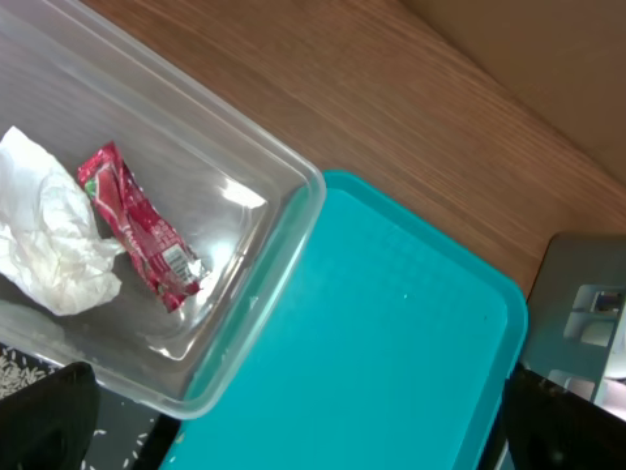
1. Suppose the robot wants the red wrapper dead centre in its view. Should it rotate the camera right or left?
Left
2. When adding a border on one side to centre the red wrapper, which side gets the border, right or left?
Left
